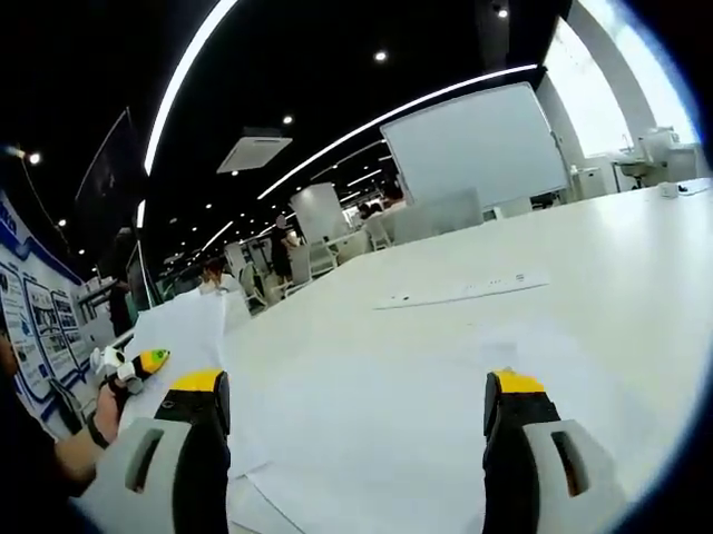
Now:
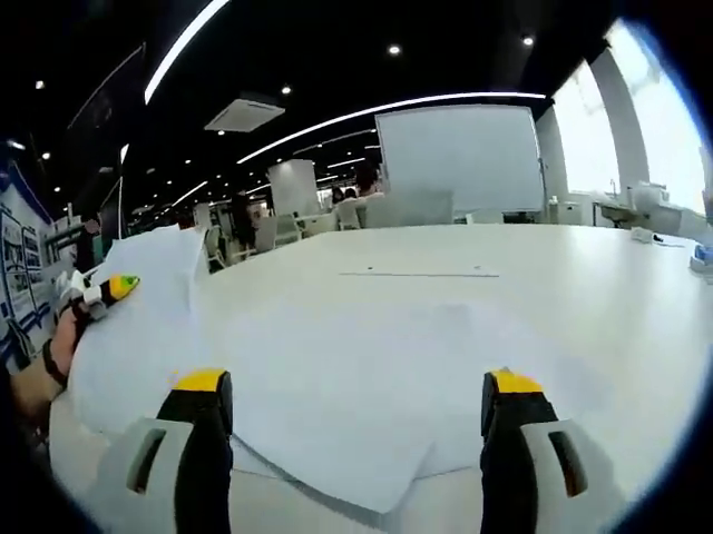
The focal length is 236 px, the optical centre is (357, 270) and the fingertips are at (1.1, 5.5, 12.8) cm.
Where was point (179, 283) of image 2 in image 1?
[208, 350]
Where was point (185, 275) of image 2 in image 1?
[212, 342]
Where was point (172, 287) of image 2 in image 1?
[200, 355]
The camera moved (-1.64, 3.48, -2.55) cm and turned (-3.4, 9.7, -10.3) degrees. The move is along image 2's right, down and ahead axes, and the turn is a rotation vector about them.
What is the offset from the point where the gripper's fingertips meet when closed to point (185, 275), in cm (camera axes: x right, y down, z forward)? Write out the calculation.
In image 1: (212, 342)
Lens distortion: too large to triangulate
Depth ≈ 24.3 cm
Right of the camera ≈ -21.9 cm
Down from the camera ≈ 0.6 cm
From the fingertips = (right, down, depth) − fingertips = (-21.9, 0.6, 24.3) − (1.1, 5.5, 12.8) = (-23.0, -4.9, 11.5) cm
Would closing now pinch that exact spot? no
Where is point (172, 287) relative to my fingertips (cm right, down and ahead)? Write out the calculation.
In image 1: (200, 355)
Lens distortion: too large to triangulate
Depth ≈ 22.7 cm
Right of the camera ≈ -23.1 cm
Down from the camera ≈ 2.1 cm
From the fingertips = (right, down, depth) − fingertips = (-23.1, 2.1, 22.7) − (1.1, 5.5, 12.8) = (-24.2, -3.4, 9.9) cm
Would closing now pinch that exact spot? no
